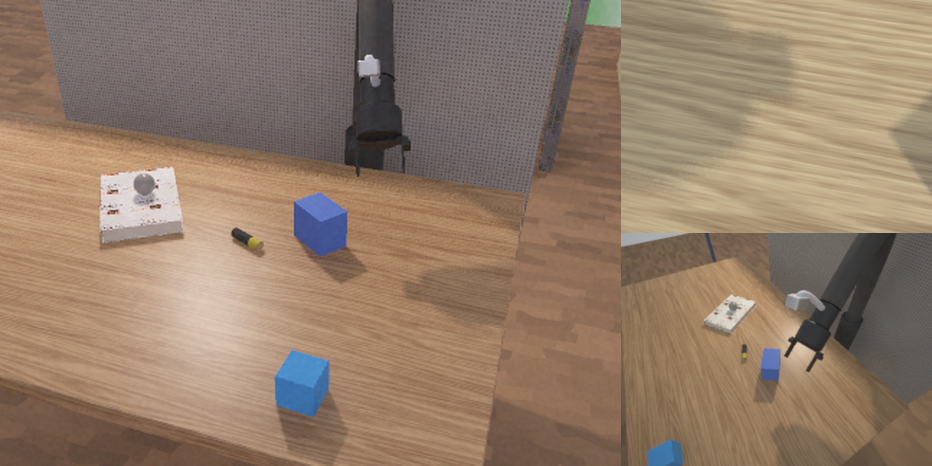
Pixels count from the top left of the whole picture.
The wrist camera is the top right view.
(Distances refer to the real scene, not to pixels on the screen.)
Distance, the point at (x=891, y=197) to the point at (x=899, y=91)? 6.1 centimeters
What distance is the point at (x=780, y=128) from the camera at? 32.2 centimeters
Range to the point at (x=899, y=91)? 31.0 centimeters
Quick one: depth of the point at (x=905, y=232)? 28.4 centimeters
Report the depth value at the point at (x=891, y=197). 29.2 centimeters
